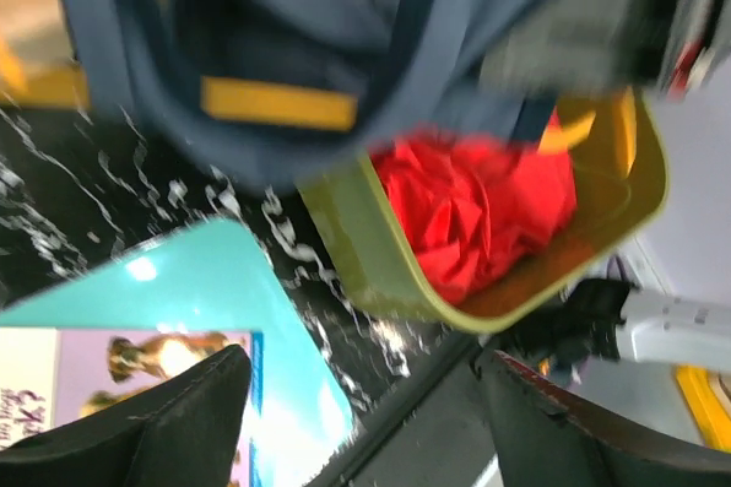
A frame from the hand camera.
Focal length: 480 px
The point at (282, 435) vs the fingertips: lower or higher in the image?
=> lower
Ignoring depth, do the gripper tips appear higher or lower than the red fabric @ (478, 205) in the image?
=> lower
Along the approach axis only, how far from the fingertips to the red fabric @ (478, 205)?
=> around 294 mm
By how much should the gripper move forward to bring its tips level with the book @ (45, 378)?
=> around 105 mm
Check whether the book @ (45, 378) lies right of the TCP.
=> no
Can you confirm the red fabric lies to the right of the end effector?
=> yes
